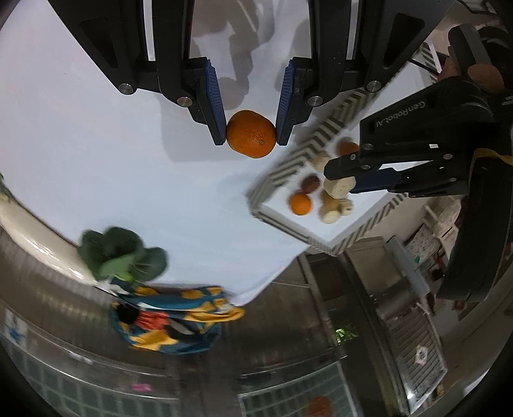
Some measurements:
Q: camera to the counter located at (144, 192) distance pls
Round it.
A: It's roughly 0.22 metres from the lens.
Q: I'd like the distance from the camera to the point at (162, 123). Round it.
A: About 0.18 metres from the camera.
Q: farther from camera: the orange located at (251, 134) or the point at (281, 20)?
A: the point at (281, 20)
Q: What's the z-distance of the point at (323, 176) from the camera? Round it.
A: The point at (323, 176) sits about 0.26 metres away.
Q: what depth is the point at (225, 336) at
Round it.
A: Around 0.52 metres.
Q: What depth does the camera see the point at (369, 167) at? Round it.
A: 0.13 metres or so.
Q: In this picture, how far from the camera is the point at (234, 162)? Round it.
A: That's 0.23 metres.
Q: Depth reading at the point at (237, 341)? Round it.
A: I'd say 0.53 metres.
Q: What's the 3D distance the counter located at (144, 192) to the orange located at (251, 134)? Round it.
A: Best guess: 0.18 metres.
